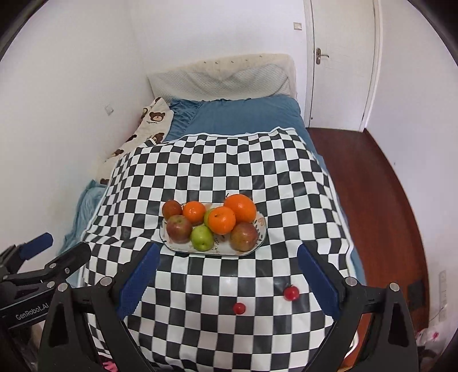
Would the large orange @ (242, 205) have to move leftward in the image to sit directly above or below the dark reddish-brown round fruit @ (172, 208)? Yes.
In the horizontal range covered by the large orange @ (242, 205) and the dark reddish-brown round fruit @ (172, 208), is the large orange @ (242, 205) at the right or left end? Right.
